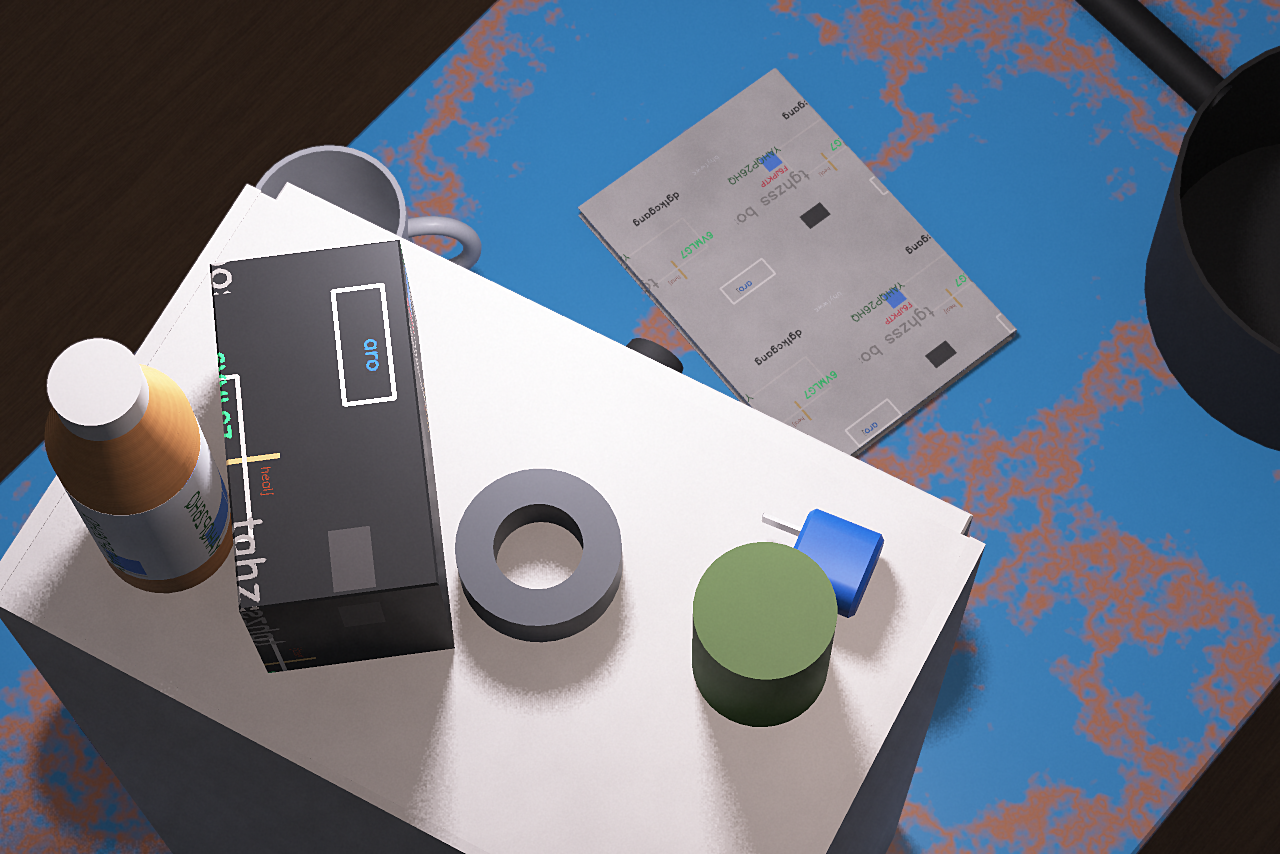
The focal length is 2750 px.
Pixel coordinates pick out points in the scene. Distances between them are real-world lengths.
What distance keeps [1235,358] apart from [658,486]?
515mm

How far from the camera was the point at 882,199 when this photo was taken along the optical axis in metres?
1.531

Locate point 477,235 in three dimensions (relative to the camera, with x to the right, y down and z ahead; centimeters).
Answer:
(-8.7, -10.2, 146.9)

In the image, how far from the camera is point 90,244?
2.358 m

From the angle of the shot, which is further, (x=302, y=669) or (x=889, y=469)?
(x=889, y=469)

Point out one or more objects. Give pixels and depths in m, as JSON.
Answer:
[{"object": "cylinder", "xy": [762, 633], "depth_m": 0.920}]

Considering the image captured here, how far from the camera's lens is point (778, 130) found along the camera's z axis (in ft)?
5.077

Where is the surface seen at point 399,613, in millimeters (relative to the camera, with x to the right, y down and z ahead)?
(-82, 63, 935)

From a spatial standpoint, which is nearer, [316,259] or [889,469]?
[316,259]

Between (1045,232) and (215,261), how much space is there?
630 mm

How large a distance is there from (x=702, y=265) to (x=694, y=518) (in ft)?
1.753

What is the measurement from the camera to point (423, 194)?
5.077ft

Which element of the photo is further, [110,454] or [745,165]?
[745,165]

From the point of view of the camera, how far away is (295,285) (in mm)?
954

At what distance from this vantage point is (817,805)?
95.7 centimetres

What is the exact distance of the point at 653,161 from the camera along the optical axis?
1.541m

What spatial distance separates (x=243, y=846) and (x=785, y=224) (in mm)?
502

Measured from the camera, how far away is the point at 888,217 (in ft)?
5.008
